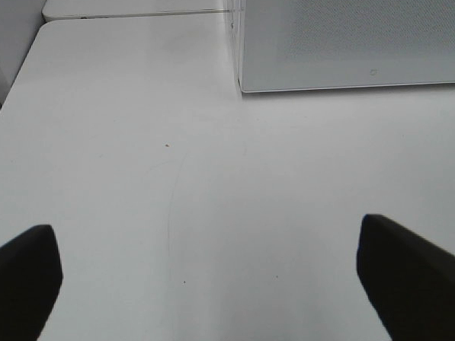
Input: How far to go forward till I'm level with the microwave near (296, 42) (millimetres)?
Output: 399 millimetres
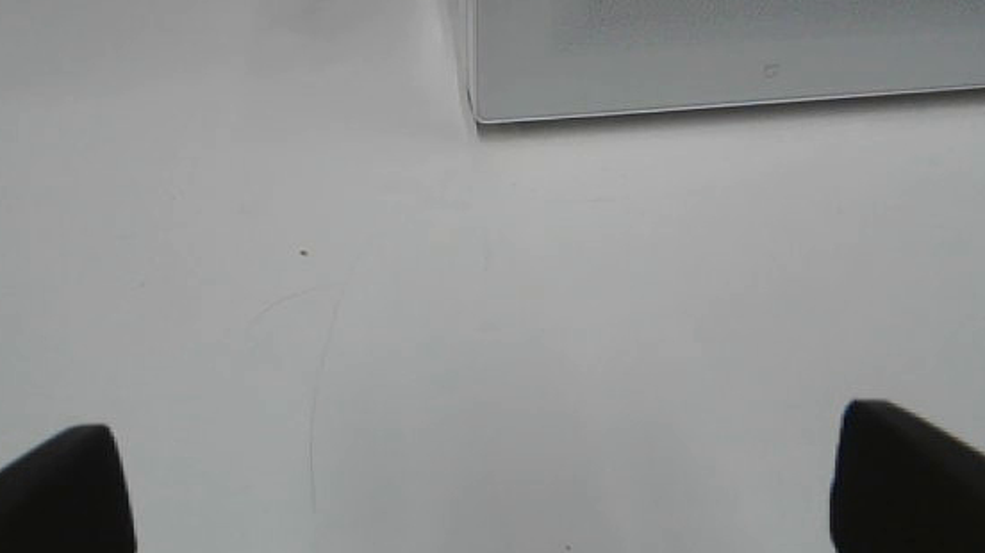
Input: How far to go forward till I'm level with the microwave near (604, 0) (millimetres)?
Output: 393 millimetres
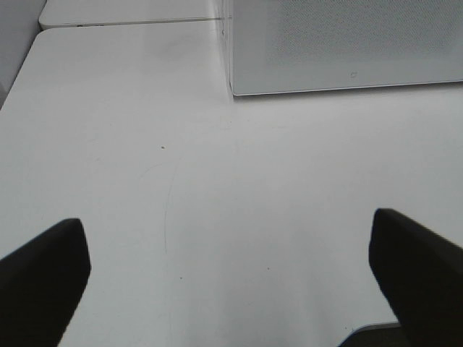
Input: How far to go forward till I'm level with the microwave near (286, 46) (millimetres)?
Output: 400 millimetres
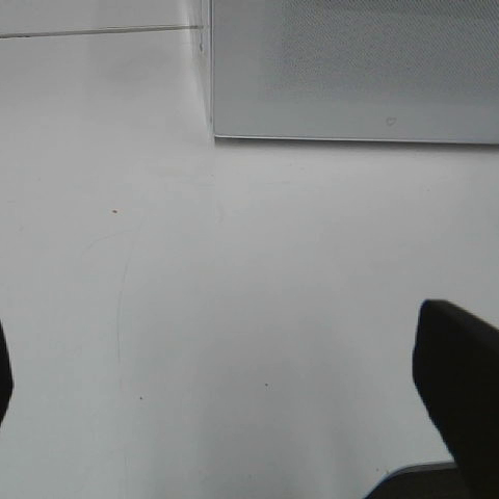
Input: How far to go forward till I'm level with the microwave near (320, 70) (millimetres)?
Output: 404 millimetres
